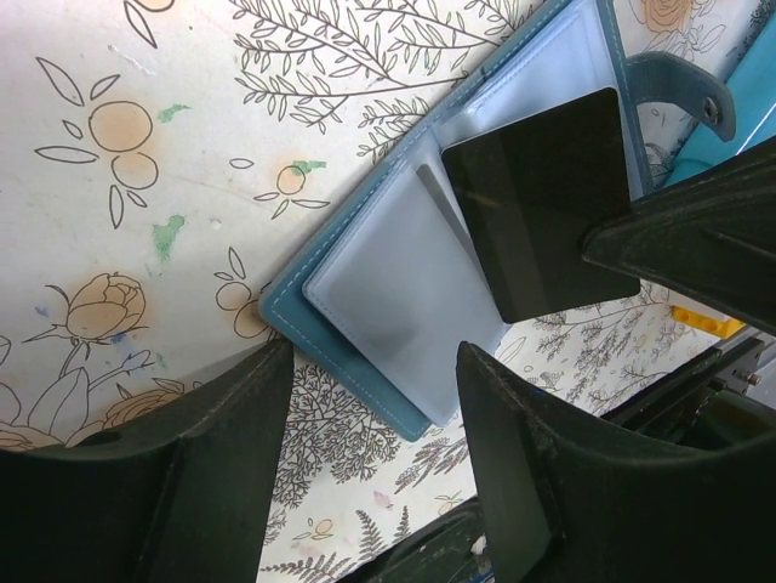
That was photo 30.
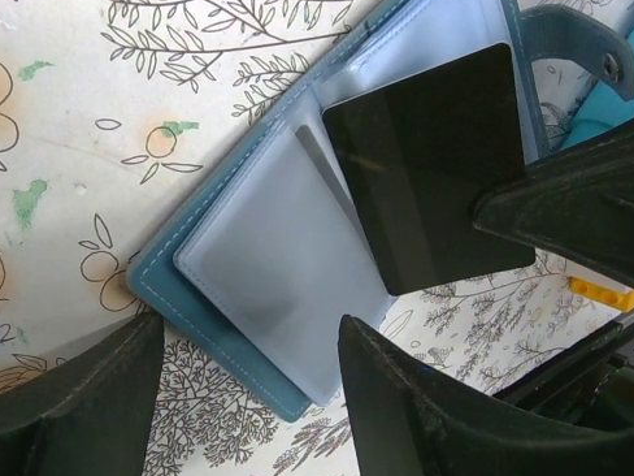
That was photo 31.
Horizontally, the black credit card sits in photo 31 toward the right.
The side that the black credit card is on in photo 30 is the right.
